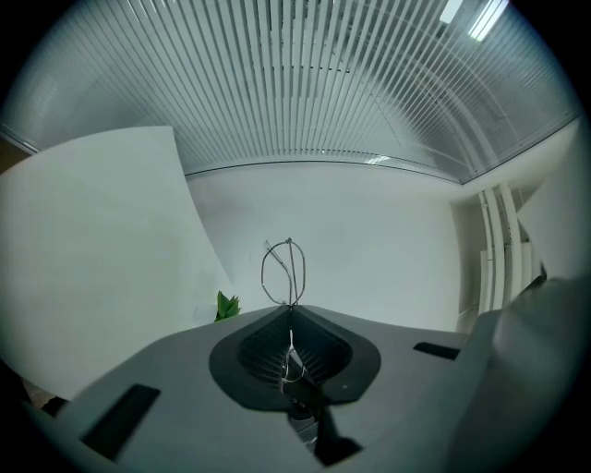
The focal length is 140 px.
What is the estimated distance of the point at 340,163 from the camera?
55.5 centimetres

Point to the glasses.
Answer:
[284, 271]

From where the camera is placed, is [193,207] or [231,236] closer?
[193,207]

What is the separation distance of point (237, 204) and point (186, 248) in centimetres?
32.7

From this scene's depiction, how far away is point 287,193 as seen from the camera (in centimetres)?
63.0

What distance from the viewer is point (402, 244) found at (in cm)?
71.4

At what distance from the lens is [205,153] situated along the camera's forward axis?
452 mm

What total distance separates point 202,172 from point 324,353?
0.699 metres

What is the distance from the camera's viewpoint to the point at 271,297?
68.1 centimetres

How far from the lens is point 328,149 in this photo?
53.5 cm

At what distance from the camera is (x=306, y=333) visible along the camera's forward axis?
8.5 centimetres

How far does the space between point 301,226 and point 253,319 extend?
0.630m

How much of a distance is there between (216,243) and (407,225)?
1.092 m

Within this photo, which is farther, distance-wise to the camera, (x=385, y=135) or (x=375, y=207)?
(x=375, y=207)

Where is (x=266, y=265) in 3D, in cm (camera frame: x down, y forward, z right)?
(15.3, 69.8, -15.2)

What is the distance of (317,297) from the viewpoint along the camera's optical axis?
2.242ft

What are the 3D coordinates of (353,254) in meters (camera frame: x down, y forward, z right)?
(0.099, 0.707, 0.304)

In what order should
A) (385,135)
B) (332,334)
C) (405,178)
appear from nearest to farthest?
1. (332,334)
2. (385,135)
3. (405,178)
